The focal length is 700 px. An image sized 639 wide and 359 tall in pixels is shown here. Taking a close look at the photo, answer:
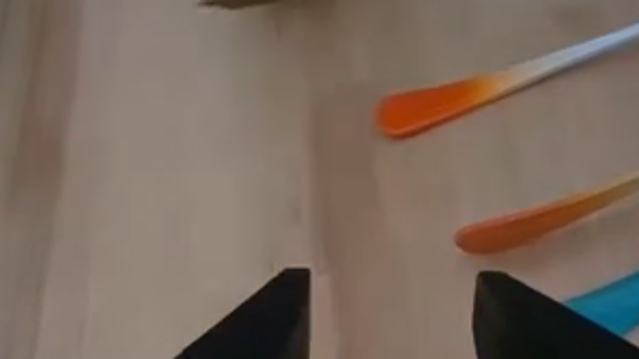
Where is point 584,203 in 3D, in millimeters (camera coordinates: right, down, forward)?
(78, 7, 202)

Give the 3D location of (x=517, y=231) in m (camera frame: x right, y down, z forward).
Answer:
(0.059, 0.016, 0.207)

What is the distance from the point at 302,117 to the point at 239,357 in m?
0.196

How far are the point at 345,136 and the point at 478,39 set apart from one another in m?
0.061

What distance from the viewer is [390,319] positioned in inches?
8.39

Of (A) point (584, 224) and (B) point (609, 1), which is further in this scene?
(B) point (609, 1)

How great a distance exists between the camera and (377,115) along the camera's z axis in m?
0.253

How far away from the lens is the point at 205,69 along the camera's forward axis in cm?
29.6

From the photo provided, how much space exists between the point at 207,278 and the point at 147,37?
5.17 inches

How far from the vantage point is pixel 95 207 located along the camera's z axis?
10.93 inches

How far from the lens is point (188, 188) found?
0.266 meters

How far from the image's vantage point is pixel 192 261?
0.249 meters

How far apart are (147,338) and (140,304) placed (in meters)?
0.014

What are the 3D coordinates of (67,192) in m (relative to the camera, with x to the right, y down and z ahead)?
(-0.103, 0.005, 0.287)

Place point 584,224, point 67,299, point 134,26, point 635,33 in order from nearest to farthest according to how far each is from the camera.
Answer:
point 584,224
point 635,33
point 67,299
point 134,26

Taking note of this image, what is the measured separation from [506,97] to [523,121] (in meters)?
0.012

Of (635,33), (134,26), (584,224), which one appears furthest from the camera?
(134,26)

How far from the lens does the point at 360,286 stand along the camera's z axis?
0.728 ft

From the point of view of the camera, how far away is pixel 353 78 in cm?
26.6

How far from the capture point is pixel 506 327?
89mm

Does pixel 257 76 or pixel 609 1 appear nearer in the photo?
pixel 609 1

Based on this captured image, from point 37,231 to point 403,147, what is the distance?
15.1 centimetres

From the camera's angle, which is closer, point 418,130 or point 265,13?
point 418,130
